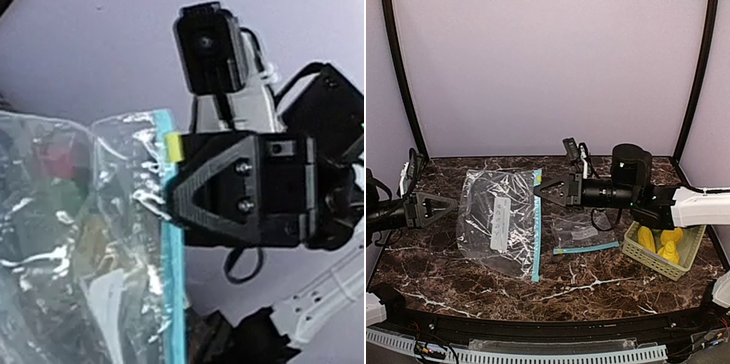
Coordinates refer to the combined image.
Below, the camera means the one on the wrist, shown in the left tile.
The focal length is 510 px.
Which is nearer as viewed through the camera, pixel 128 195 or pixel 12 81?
pixel 128 195

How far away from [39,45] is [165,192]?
2.661ft

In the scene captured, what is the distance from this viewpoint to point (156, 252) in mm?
234

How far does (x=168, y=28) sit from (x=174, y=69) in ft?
0.241

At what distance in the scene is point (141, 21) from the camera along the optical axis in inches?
35.21

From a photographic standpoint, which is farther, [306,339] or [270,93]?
[306,339]

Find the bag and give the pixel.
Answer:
(38, 312)

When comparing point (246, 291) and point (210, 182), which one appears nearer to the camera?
point (210, 182)

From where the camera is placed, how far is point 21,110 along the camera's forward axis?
0.981 metres

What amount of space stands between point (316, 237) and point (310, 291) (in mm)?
264

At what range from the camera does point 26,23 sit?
0.954m

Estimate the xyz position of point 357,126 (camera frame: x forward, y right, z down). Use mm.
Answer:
(352, 125, -40)

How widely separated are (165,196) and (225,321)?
0.731m

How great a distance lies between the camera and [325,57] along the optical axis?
32.33 inches

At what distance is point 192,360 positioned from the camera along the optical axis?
754 millimetres

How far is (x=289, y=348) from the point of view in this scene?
2.089ft

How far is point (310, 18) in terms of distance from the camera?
81.8 centimetres

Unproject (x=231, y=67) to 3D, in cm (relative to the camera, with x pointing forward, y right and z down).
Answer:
(29.2, 2.9, -6.5)
